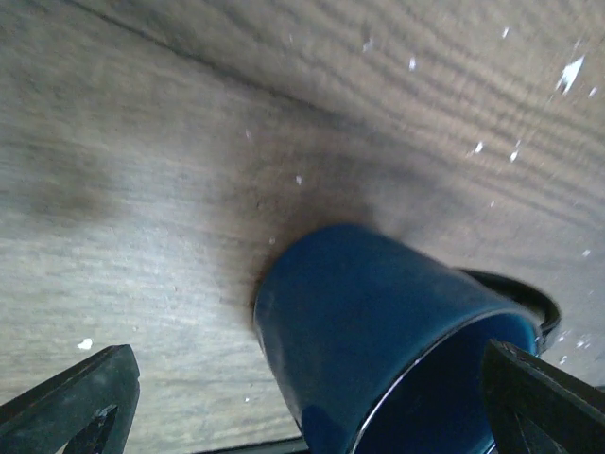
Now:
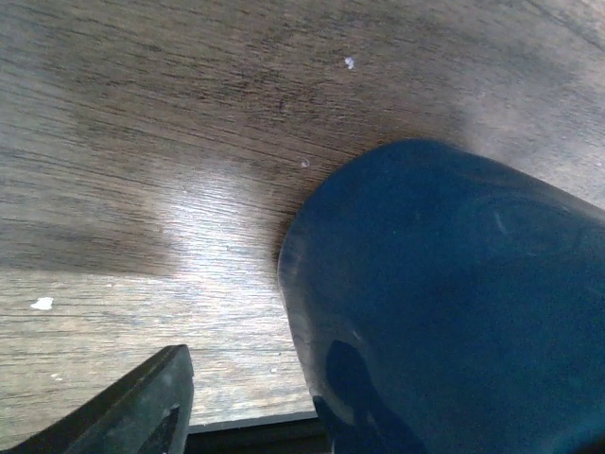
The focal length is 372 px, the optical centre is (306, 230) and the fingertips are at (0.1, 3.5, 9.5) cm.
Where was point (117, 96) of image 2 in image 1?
[157, 202]
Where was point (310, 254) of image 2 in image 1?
[278, 301]
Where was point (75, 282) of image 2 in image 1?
[111, 326]
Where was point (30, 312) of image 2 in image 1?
[76, 351]
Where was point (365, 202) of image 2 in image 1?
[312, 264]
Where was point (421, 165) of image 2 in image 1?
[343, 239]
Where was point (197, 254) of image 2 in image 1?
[198, 304]
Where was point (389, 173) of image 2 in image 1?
[324, 244]
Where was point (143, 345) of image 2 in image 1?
[151, 378]
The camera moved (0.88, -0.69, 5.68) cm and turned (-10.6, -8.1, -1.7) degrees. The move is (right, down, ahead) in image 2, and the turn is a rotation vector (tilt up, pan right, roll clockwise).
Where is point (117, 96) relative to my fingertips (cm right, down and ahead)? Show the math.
In image 1: (157, 202)
Lens distortion: small
Without the rotation = (157, 202) rotated by (10.6, 8.1, 1.7) degrees = (213, 130)
Shift in x = 213 - 117 = 96 px
Pixels from centre = 213 - 306 = -93 px
Depth = (focal length * move right - pixels from centre * move ahead) / shift = (372 * 0.88 - (-93) * 5.68) / 96 = (327.36 - (-528.24)) / 96 = 855.6 / 96 = 8.9 cm
Right of the camera = (x - centre x) * depth / focal length = (117 - 306) * 8.9 / 372 = -4.5 cm
Down from the camera = (y - centre y) * depth / focal length = (96 - 230) * 8.9 / 372 = -3.2 cm
From the fingertips = (right, down, depth) - fingertips = (-4.5, -3.2, 8.9) - (0.1, 3.5, 9.5) = (-4.6, -6.7, -0.6) cm
Between the fingers? no
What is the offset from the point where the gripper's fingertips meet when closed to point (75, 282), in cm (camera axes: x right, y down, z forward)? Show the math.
In image 1: (111, 326)
Lens distortion: small
Without the rotation = (111, 326) rotated by (10.6, 8.1, 1.7) degrees = (177, 247)
Shift in x = 177 - 75 = 102 px
Pixels from centre = 177 - 306 = -129 px
Depth = (focal length * move right - pixels from centre * move ahead) / shift = (372 * 0.88 - (-129) * 5.68) / 102 = (327.36 - (-732.72)) / 102 = 1060.08 / 102 = 10.4 cm
Right of the camera = (x - centre x) * depth / focal length = (75 - 306) * 10.4 / 372 = -6.5 cm
Down from the camera = (y - centre y) * depth / focal length = (282 - 230) * 10.4 / 372 = 1.5 cm
From the fingertips = (right, down, depth) - fingertips = (-6.5, 1.5, 10.4) - (0.1, 3.5, 9.5) = (-6.6, -2.0, 0.9) cm
Between the fingers? no
